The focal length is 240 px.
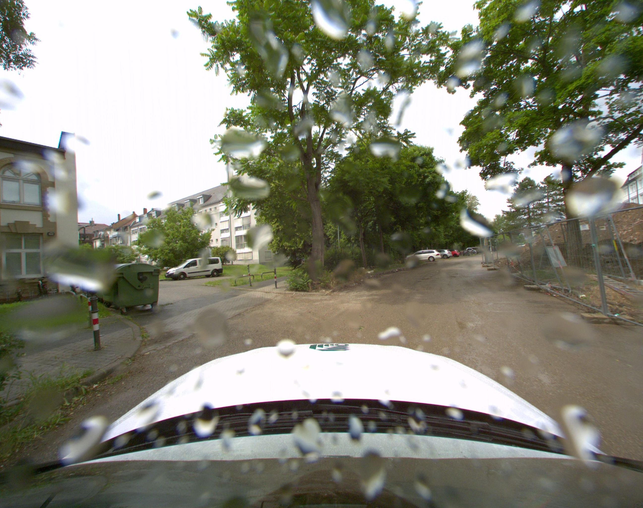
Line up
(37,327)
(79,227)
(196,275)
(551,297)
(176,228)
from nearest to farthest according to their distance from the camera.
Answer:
(37,327), (551,297), (79,227), (196,275), (176,228)

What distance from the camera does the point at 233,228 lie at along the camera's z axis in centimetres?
4355

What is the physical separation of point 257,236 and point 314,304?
34785 millimetres

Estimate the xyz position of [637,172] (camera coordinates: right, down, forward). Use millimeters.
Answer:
(82066, -20985, 63417)

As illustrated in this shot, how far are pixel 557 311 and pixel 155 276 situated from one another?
1038 centimetres

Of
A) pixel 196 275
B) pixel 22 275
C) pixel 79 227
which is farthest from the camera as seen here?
pixel 196 275

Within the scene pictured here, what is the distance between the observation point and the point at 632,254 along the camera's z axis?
946 centimetres

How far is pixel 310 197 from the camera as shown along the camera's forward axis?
977cm

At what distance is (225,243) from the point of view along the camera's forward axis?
153 ft

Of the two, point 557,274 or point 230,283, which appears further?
point 230,283

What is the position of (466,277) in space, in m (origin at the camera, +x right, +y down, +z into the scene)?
(6.63, 1.17, 11.33)

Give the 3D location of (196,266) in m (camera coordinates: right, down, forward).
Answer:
(-12.07, 1.27, 22.36)

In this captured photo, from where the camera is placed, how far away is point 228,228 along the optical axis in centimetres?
4411

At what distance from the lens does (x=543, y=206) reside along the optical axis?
2071 inches

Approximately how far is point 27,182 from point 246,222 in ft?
95.9

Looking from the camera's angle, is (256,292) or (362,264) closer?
(256,292)

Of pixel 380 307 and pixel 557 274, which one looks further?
pixel 557 274

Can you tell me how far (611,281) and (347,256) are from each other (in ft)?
33.7

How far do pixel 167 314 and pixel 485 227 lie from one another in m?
80.3

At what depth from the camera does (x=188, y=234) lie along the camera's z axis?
29191 mm

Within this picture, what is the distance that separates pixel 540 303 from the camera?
19.5ft

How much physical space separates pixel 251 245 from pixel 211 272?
1762 centimetres

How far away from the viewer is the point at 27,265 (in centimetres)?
1223
